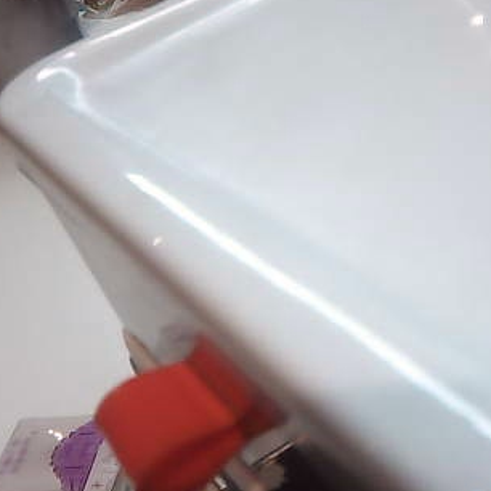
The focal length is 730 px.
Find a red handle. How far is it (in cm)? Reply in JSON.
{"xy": [172, 422], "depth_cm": 8.6}
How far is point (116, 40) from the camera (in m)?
0.126
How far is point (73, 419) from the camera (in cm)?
37.2
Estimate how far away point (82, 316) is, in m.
0.500
